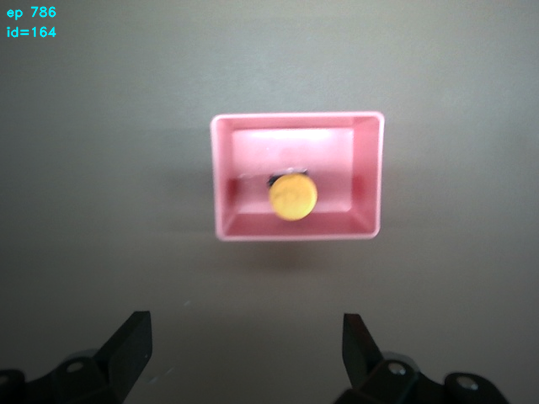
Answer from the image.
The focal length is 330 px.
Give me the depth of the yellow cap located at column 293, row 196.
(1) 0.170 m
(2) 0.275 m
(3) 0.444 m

(2) 0.275 m

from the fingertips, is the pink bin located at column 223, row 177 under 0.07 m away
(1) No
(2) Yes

(1) No

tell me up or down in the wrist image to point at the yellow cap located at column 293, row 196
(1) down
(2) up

(2) up

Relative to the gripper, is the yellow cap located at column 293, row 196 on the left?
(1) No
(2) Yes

(1) No

